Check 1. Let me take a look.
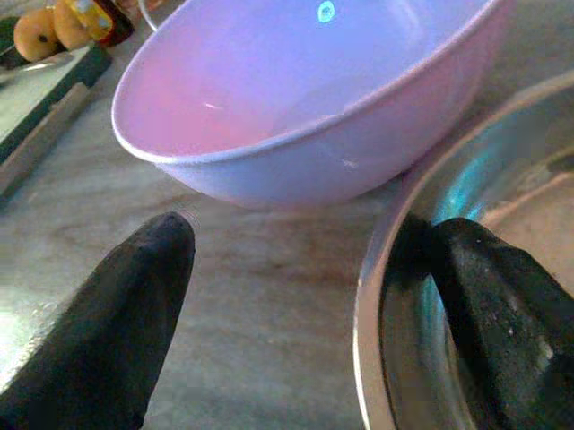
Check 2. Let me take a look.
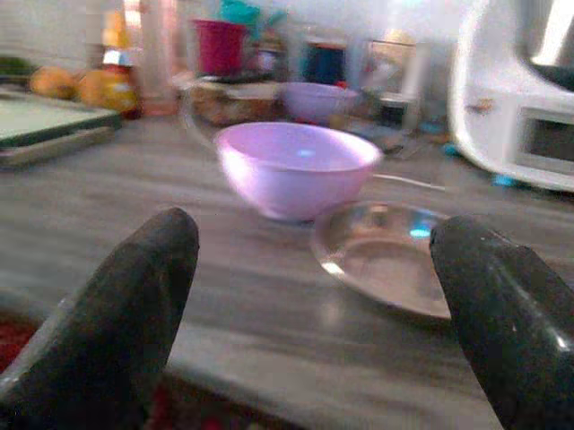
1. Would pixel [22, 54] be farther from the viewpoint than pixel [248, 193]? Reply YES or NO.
YES.
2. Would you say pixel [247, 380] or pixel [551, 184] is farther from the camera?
pixel [551, 184]
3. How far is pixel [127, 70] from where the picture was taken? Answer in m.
0.602
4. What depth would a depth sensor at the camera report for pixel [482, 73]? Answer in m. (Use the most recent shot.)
0.465
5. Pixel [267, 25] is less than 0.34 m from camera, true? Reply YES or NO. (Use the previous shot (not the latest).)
YES.
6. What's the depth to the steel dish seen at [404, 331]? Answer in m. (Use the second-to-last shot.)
0.085
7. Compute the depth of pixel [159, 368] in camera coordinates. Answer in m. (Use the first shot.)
0.076
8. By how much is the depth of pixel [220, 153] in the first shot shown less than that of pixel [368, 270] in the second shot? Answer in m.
0.171
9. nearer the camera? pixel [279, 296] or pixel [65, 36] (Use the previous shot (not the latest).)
pixel [279, 296]
